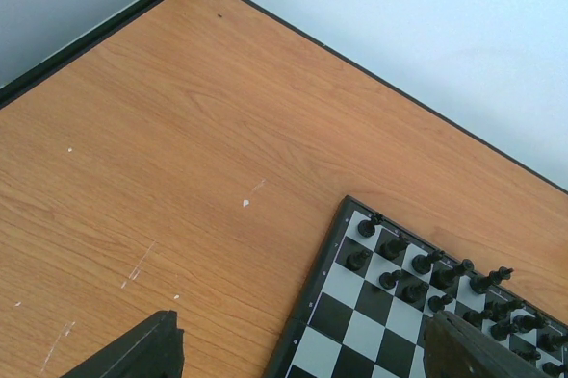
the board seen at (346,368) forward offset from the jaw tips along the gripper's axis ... 0.140 metres
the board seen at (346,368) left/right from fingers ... Right: 0.034 metres
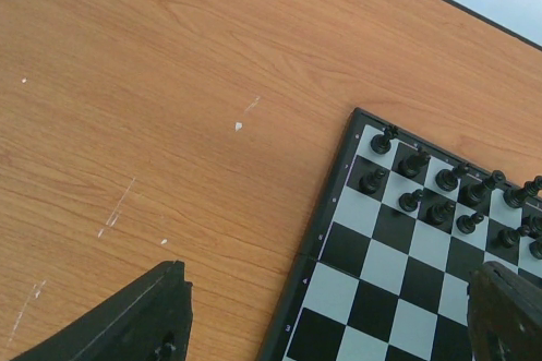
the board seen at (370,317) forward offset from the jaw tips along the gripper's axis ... 0.139 metres
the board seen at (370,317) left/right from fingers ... Right: 0.028 metres
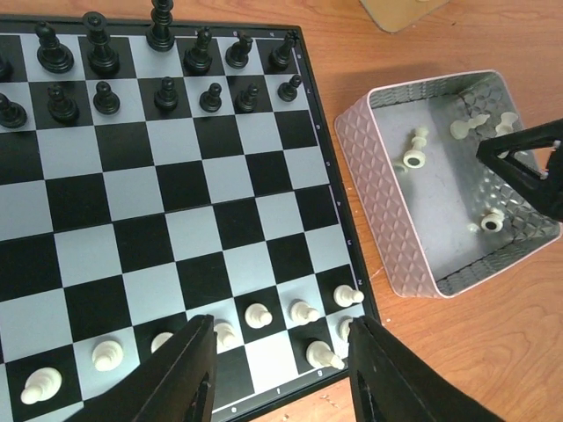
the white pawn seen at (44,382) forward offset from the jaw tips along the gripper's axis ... 0.049 metres
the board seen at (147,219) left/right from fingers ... Left: 0.086 metres
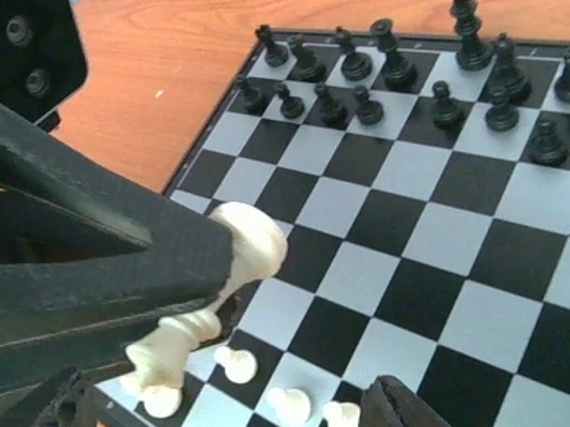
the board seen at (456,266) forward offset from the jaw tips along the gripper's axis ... 0.146 metres
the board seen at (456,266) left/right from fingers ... Right: 0.101 metres
